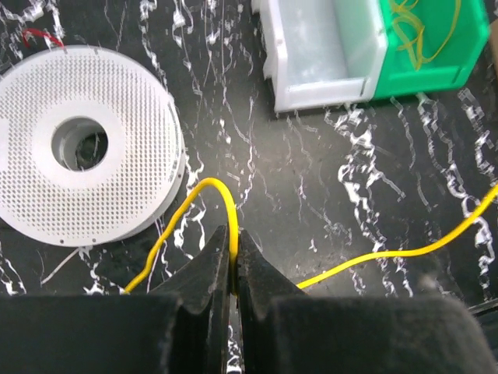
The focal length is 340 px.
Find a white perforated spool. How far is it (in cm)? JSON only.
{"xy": [80, 86], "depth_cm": 33.2}
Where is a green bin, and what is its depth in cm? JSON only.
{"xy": [442, 74], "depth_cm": 39.7}
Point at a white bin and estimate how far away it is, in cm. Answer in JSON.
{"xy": [323, 34], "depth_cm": 43.2}
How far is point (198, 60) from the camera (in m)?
0.415
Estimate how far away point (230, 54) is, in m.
0.420
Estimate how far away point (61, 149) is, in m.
0.349
